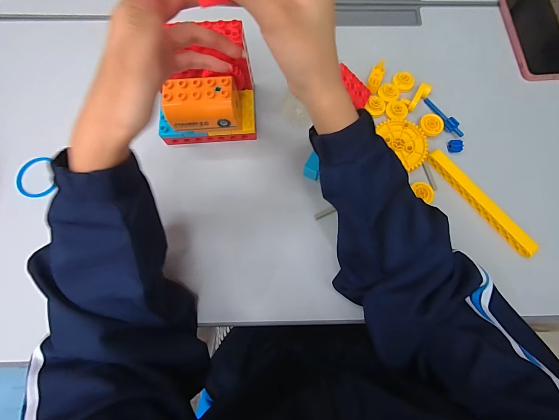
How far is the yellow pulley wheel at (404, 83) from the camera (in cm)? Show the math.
Endpoints: (391, 82), (415, 82)
Real span ≈ 3.5 cm
Span in the image = 415 − 391 = 24 px
Focal length ≈ 300 px
Distance from the camera = focal length × real span / span in the image = 300 × 3.5 / 24 = 43.8 cm
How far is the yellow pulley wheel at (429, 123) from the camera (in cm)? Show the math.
Endpoints: (418, 125), (444, 125)
Real span ≈ 3.6 cm
Span in the image = 444 − 418 = 26 px
Distance from the camera = focal length × real span / span in the image = 300 × 3.6 / 26 = 41.5 cm
